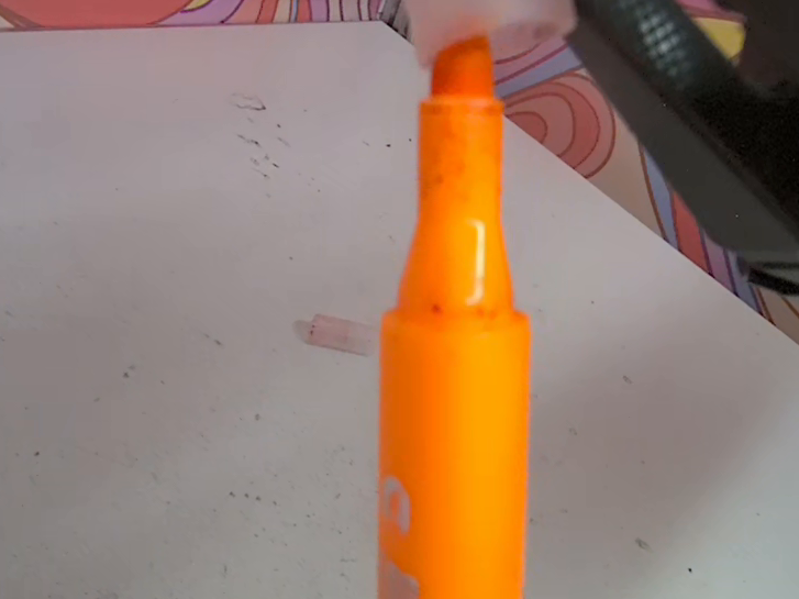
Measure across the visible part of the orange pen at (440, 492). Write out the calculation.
True size ≈ 1.3 cm
Edge pixels: (379, 491), (525, 494)
Size in the image = √((525 − 379)² + (494 − 491)²) = 146 px
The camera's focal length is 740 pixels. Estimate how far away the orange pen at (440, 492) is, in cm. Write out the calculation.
Depth = focal length × true size ÷ size in the image = 740 × 1.3 ÷ 146 = 6.6 cm
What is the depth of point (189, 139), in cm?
51.0
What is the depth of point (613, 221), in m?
0.652
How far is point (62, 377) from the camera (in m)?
0.331
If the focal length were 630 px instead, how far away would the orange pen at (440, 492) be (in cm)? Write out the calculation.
Depth = focal length × true size ÷ size in the image = 630 × 1.3 ÷ 146 = 5.6 cm
